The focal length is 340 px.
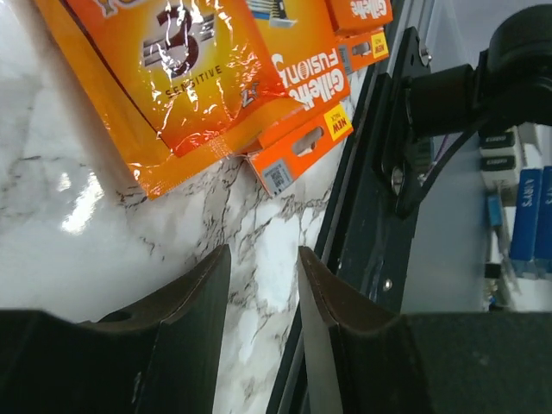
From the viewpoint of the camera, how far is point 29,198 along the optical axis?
10.7 cm

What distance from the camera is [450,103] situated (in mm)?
307

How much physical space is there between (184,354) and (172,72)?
92mm

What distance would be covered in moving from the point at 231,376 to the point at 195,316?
4.04 inches

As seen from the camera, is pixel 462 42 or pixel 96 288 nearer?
pixel 96 288

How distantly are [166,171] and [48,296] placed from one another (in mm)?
56

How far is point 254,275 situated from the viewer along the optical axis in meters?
0.18

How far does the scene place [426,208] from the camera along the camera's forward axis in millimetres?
405

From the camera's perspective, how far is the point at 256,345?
0.601ft

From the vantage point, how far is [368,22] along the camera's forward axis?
246 mm

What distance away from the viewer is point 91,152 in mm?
121

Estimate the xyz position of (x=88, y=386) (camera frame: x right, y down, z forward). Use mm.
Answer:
(-25, 23, 43)

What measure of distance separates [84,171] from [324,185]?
15.7 centimetres

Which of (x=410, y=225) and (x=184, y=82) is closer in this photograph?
(x=184, y=82)

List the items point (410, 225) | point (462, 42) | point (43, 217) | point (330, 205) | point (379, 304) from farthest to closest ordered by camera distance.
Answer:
1. point (462, 42)
2. point (410, 225)
3. point (379, 304)
4. point (330, 205)
5. point (43, 217)

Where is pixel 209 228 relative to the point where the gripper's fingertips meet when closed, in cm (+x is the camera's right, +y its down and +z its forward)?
(-2.7, -1.1, 1.2)

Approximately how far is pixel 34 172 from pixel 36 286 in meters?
0.04

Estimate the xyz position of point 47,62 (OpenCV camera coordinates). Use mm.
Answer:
(-77, -50, 112)

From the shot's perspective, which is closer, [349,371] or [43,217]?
[349,371]

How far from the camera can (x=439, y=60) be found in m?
0.47

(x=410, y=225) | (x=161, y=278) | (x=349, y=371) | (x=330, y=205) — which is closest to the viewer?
(x=349, y=371)

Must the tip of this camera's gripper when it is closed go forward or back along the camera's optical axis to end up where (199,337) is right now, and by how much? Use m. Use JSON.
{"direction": "back", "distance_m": 0.062}

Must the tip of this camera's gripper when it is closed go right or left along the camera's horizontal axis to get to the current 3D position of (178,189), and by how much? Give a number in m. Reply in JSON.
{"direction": "left", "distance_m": 0.038}

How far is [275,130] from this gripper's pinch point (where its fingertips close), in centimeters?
6.0

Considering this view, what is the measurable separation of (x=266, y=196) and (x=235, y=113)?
0.07 m

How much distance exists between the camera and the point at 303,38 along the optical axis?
0.602 ft

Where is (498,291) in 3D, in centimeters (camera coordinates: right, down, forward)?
(44.5, 16.4, 67.7)
